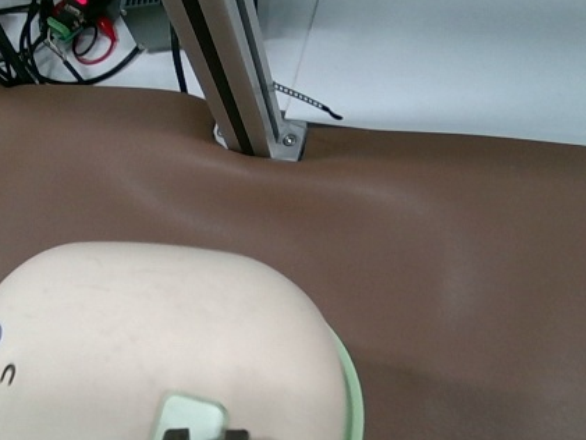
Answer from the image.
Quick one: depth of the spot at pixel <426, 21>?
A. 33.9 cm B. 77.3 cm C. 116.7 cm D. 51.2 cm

D. 51.2 cm

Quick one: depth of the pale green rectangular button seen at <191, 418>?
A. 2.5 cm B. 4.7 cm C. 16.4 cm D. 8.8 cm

C. 16.4 cm

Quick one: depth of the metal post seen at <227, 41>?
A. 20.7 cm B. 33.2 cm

B. 33.2 cm

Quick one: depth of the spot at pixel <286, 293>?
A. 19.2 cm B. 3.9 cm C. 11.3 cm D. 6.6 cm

A. 19.2 cm

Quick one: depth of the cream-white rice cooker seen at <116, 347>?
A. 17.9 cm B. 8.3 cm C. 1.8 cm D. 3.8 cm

A. 17.9 cm

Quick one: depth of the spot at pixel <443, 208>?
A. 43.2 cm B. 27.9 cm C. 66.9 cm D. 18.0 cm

A. 43.2 cm

